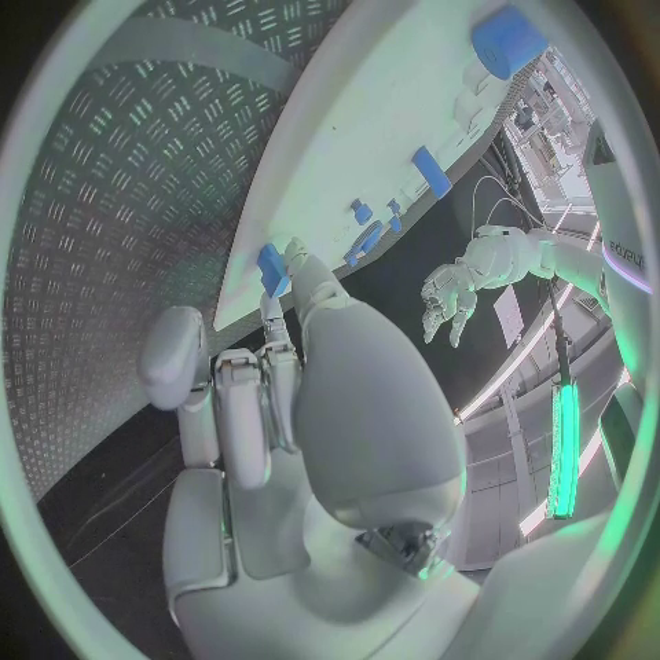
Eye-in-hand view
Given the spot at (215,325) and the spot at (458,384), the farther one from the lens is the spot at (458,384).
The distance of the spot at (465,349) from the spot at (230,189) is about one hundred thirty-one centimetres.
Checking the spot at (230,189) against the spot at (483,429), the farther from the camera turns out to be the spot at (483,429).
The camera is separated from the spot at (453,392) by one hundred four centimetres.
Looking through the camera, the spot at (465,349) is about ninety-seven centimetres away.
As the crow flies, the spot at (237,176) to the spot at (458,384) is one hundred thirty-nine centimetres.
